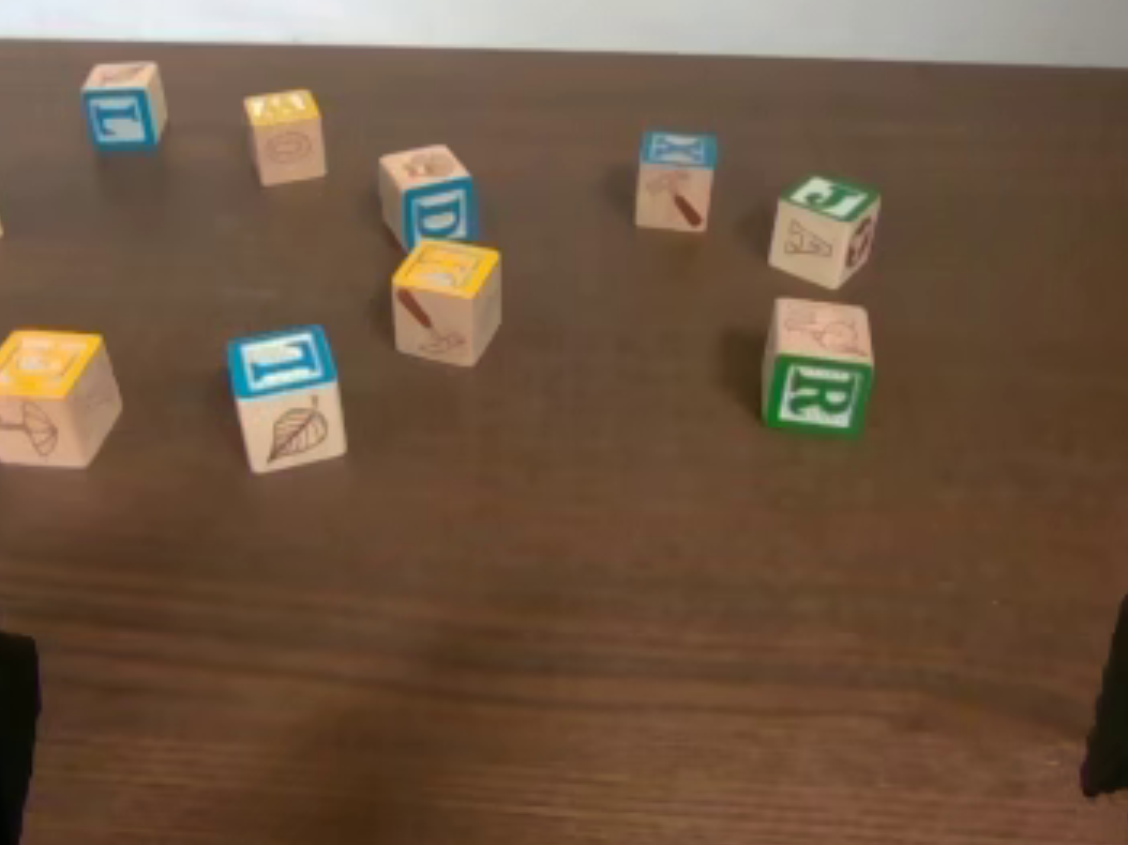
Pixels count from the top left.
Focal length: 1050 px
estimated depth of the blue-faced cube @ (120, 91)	0.489 m
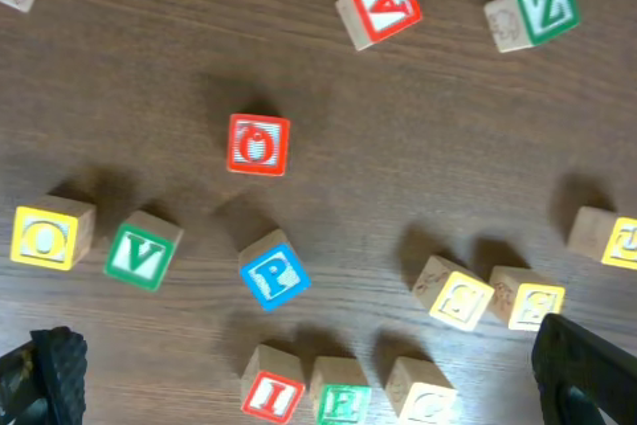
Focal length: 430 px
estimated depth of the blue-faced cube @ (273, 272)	0.239 m
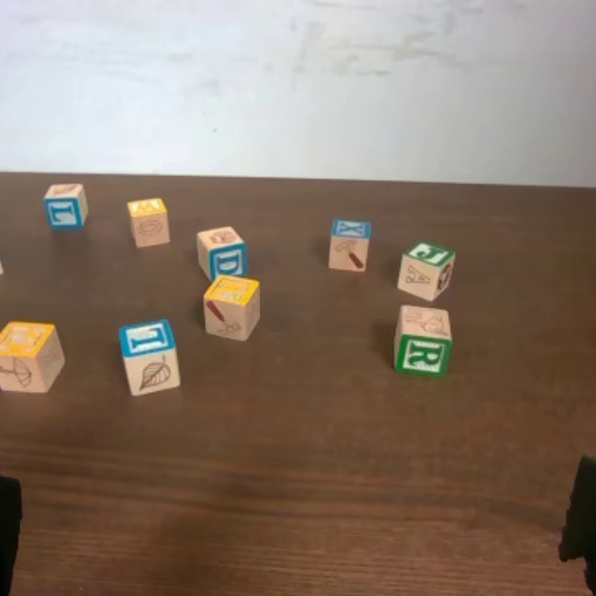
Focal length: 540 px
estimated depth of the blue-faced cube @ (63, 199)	0.490 m
